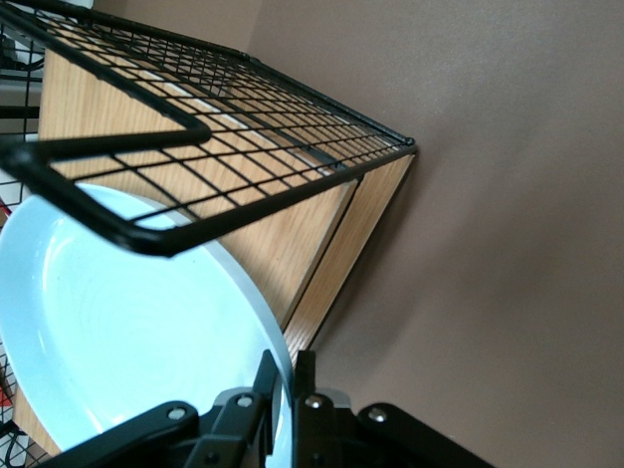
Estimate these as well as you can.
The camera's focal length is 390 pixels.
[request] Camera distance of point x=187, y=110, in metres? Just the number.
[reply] 0.132
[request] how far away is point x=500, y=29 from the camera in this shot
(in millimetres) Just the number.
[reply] 238
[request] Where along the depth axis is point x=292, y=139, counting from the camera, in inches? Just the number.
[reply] 5.9
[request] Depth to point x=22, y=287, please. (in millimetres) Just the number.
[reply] 204
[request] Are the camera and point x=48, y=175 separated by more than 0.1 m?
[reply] no
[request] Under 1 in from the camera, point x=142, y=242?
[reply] no
